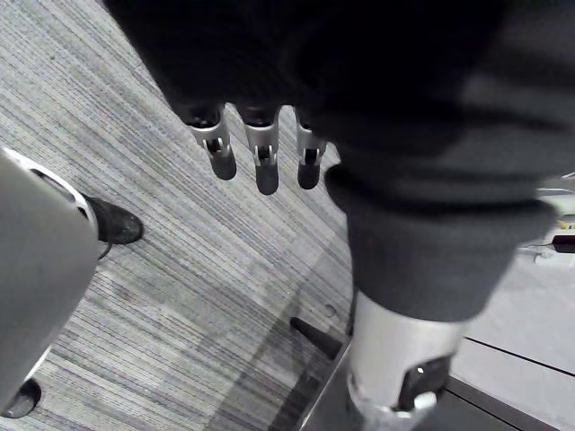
Depth estimate for the spot at <422, 406>, please.
Options: 0.052 m | 0.032 m | 0.085 m
Answer: 0.085 m
Give me the depth of the spot at <220, 39>.
Options: 0.065 m | 0.105 m
Answer: 0.065 m
For the spot at <137, 152> and the spot at <92, 233>, whose distance to the camera is larger?
Options: the spot at <92, 233> | the spot at <137, 152>
Answer: the spot at <137, 152>
between the spot at <367, 292> and the spot at <75, 354> which is further from camera
Options: the spot at <75, 354> | the spot at <367, 292>
Answer: the spot at <75, 354>
If I drew a straight line from the spot at <92, 233> to the spot at <367, 292>, how long would it be?
Options: 0.083 m | 0.216 m | 0.134 m
Answer: 0.216 m
Check whether the distance from the camera to the spot at <463, 414> is below 0.6 m.
Options: Yes | No
Answer: Yes
Measure how far the spot at <75, 354> and the spot at <220, 39> are from each other.
Options: 0.370 m | 0.625 m | 1.056 m | 1.783 m
Answer: 0.625 m
Please give distance of the spot at <463, 414> from the spot at <137, 152>.
Options: 1.313 m | 0.626 m
Answer: 0.626 m
